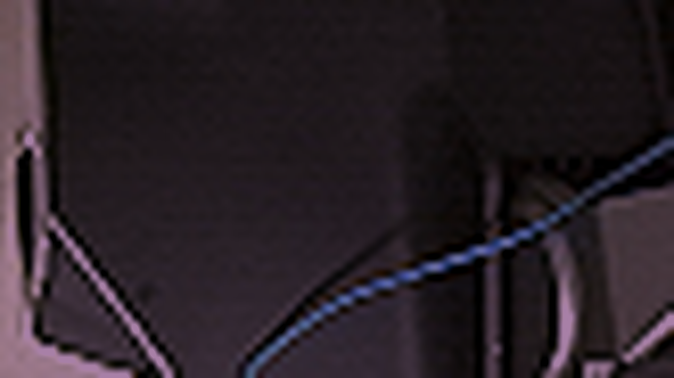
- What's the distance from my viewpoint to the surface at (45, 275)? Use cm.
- 38.8 cm
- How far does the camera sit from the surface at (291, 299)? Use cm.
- 39.8 cm
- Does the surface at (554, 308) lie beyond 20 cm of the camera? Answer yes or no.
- yes
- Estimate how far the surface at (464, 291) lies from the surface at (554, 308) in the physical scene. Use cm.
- 5.6 cm
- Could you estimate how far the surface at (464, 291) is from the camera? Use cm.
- 40.5 cm
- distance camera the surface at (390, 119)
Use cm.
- 42.1 cm
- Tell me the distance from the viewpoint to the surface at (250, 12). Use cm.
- 41.3 cm
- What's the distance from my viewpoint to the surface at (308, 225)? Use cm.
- 40.5 cm
